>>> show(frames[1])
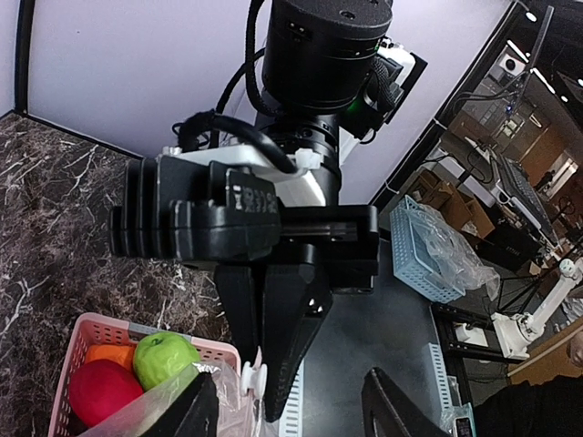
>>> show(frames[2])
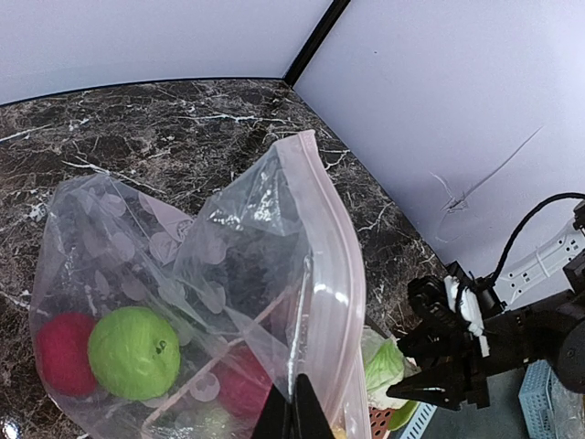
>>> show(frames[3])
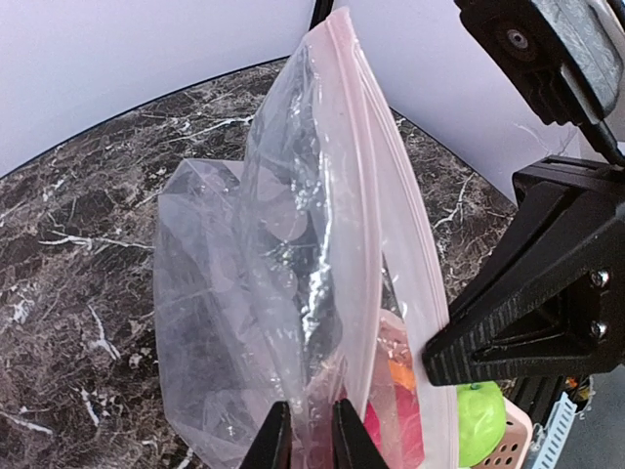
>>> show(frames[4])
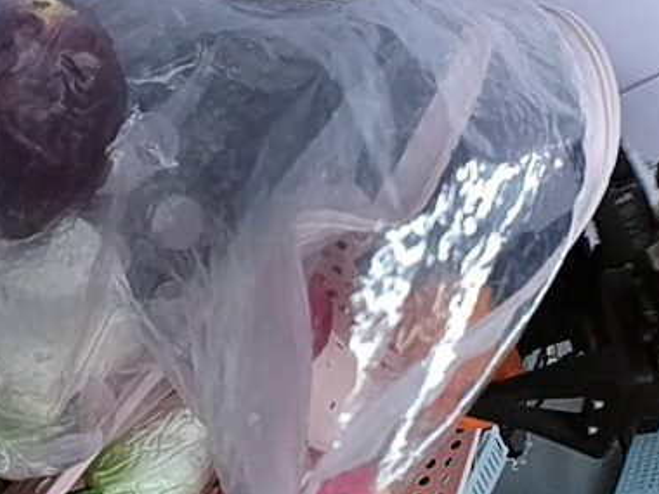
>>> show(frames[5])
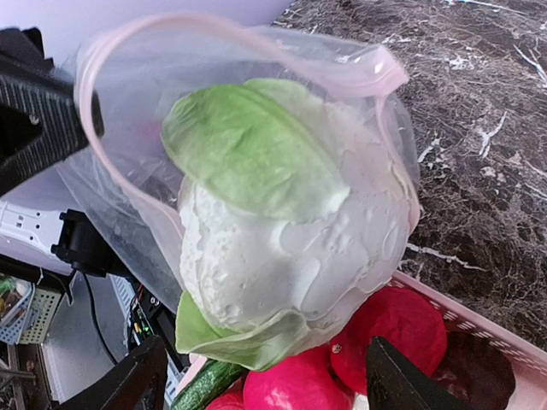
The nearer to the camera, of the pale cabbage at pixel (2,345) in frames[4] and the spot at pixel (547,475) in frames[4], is the pale cabbage at pixel (2,345) in frames[4].
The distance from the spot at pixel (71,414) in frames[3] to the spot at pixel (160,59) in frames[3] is 55 cm.
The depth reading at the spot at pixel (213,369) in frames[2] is 26 cm.
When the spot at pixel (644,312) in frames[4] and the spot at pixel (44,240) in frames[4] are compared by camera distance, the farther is the spot at pixel (644,312) in frames[4].
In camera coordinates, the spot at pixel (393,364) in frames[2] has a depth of 27 cm.
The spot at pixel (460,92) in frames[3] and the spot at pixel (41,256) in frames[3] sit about 74 cm from each other.
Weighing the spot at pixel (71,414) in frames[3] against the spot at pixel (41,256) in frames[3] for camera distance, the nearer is the spot at pixel (71,414) in frames[3].
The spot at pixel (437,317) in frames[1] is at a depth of 71 cm.
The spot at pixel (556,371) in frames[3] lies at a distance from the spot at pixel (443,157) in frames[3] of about 55 cm.
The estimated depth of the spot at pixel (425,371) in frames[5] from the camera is 13 cm.
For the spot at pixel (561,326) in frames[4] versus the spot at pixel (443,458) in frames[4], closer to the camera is the spot at pixel (561,326) in frames[4].
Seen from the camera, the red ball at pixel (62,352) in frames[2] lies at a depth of 21 cm.
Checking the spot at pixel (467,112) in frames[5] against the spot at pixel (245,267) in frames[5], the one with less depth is the spot at pixel (245,267) in frames[5].
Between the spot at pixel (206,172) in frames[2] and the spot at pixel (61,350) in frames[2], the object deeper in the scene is the spot at pixel (206,172) in frames[2].
